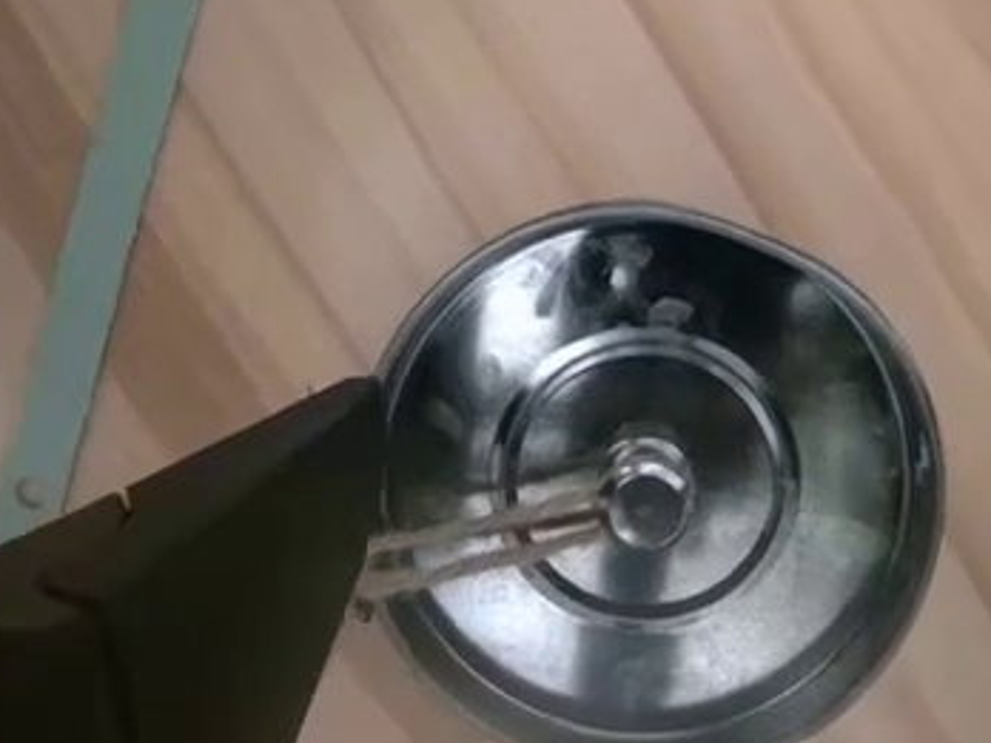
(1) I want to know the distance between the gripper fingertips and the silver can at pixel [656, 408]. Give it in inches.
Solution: 0.3 in
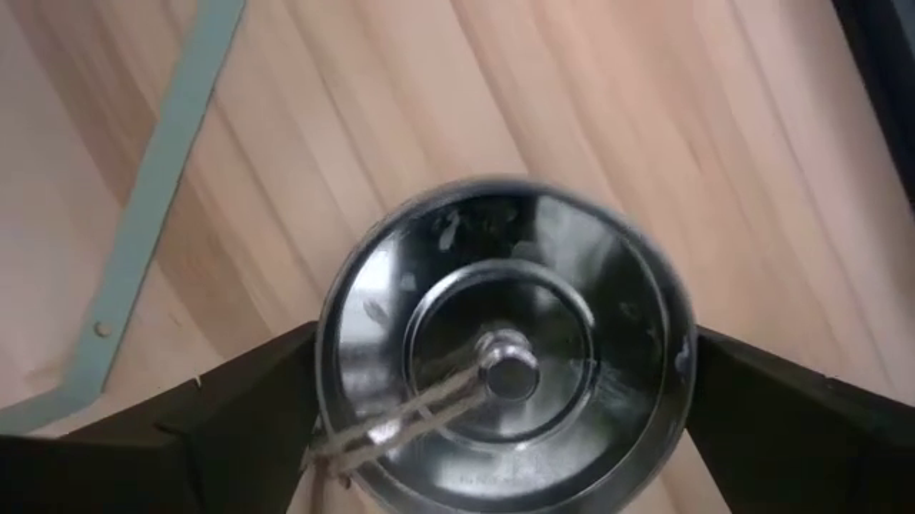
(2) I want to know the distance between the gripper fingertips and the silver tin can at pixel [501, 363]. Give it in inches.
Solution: 0.6 in
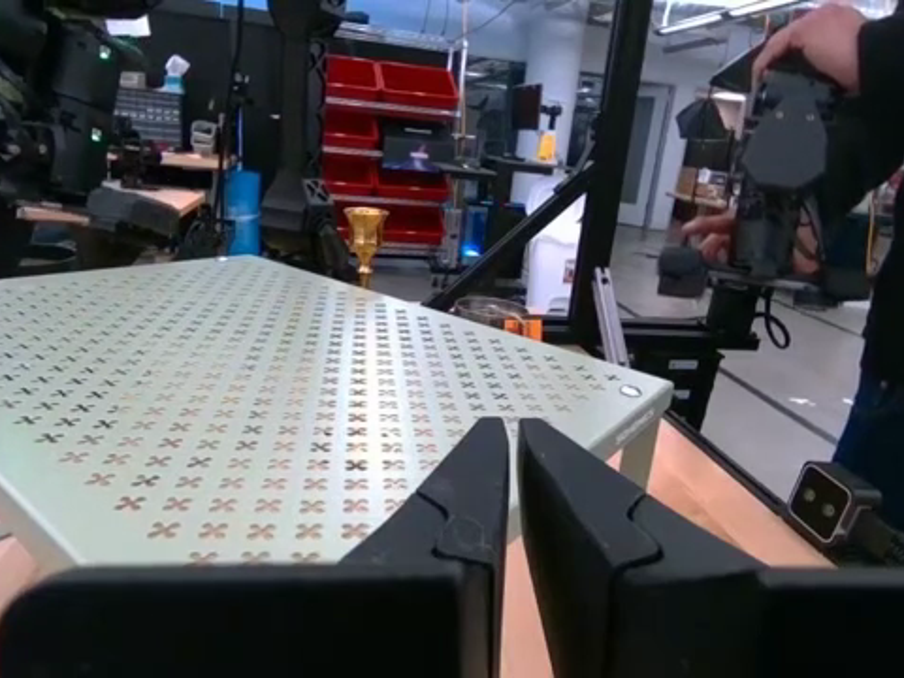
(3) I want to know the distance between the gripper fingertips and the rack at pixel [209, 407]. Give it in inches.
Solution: 5.5 in
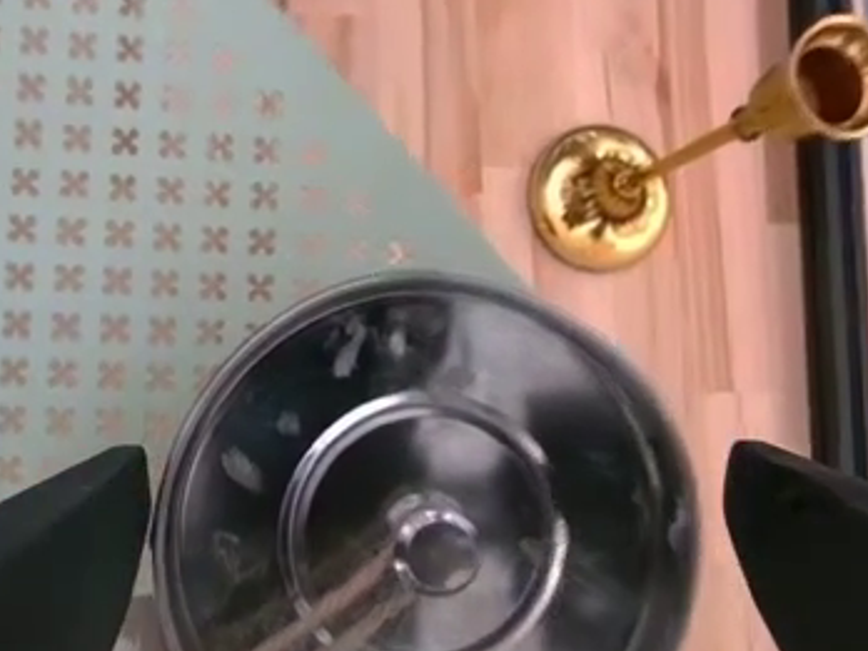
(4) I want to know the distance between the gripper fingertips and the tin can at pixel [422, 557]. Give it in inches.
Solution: 0.5 in
